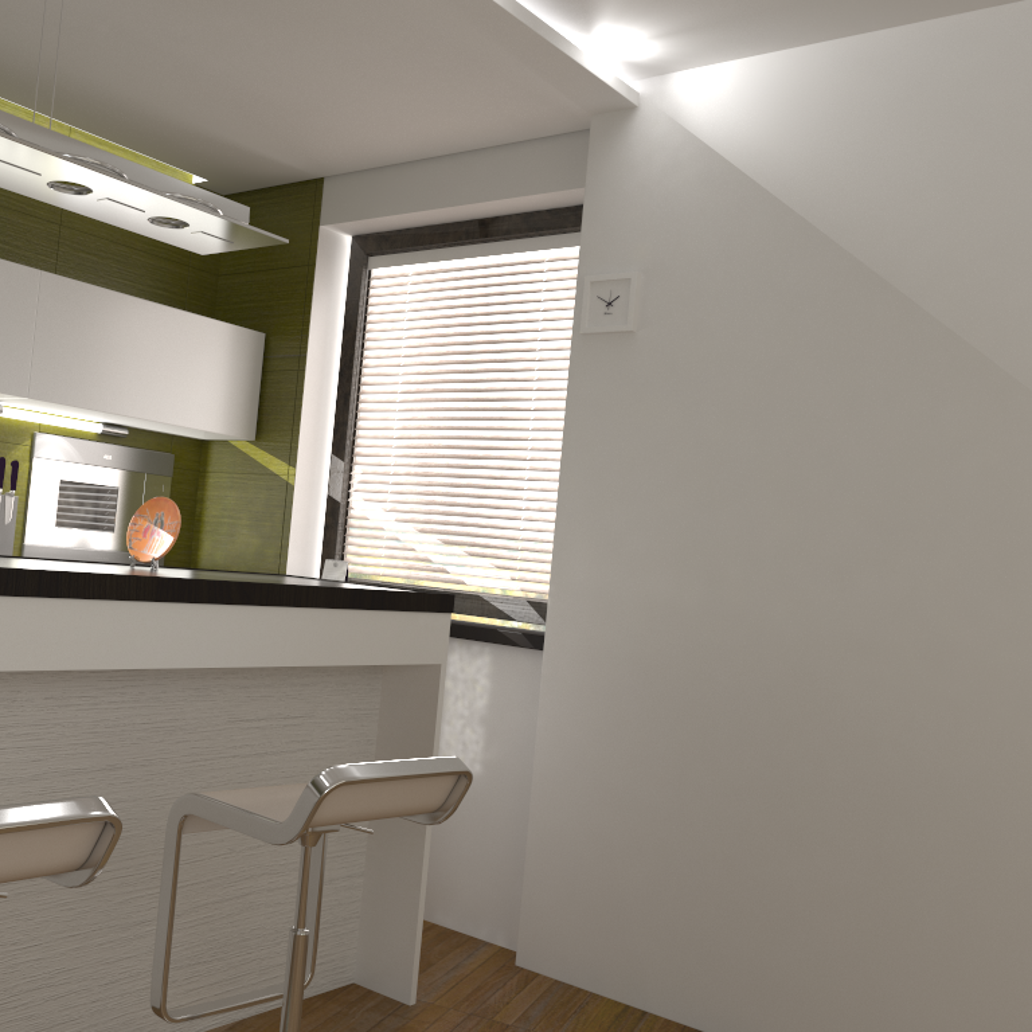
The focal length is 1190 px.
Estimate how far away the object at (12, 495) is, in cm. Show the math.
Edges: (16, 459), (8, 524)
Real size ~ 22.5 cm
Apparent size = sqrt((16 - 8)**2 + (524 - 459)**2) = 65 px
Distance = focal length * real size / apparent size = 1190 * 22.5 / 65 = 411.9 cm
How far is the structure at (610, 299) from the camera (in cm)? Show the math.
Edges: (610, 275), (610, 332)
Real size ~ 17.5 cm
Apparent size = 332 - 275 = 57 px
Distance = focal length * real size / apparent size = 1190 * 17.5 / 57 = 365.4 cm
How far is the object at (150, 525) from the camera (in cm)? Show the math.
Edges: (153, 497), (153, 562)
Real size ~ 17.1 cm
Apparent size = 562 - 497 = 65 px
Distance = focal length * real size / apparent size = 1190 * 17.1 / 65 = 313.1 cm
